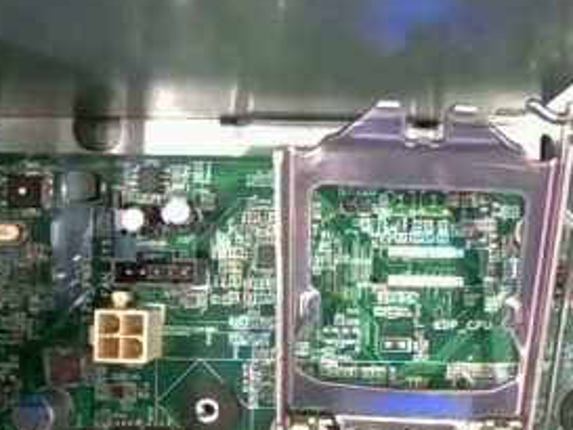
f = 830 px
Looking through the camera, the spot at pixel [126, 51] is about 12.0cm away.
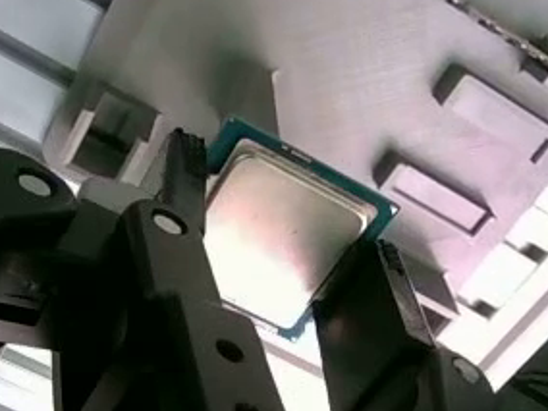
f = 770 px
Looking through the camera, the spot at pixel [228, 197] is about 14.4cm away.
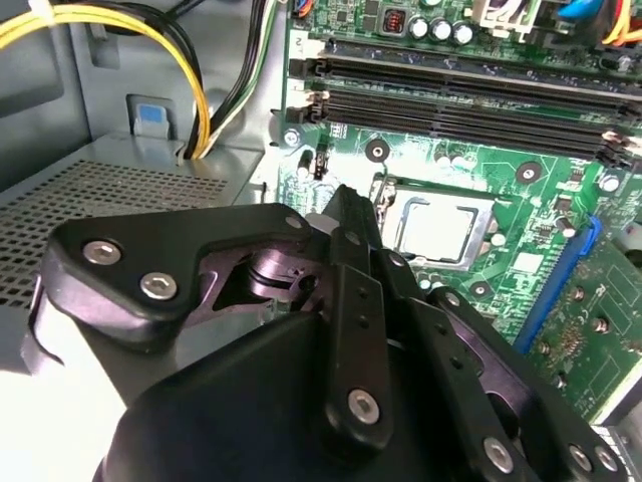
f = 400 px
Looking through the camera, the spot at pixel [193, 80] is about 15.0cm away.
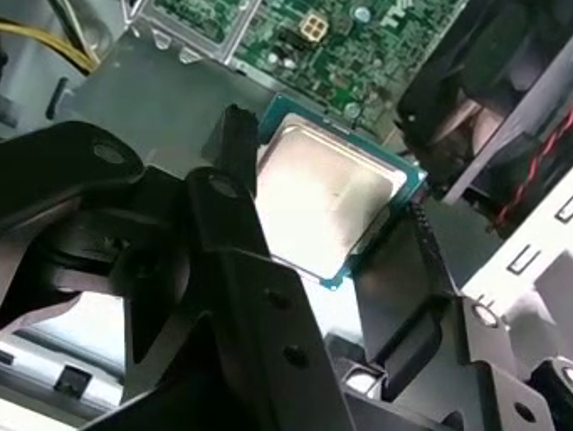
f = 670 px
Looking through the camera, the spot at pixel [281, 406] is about 7.1cm away.
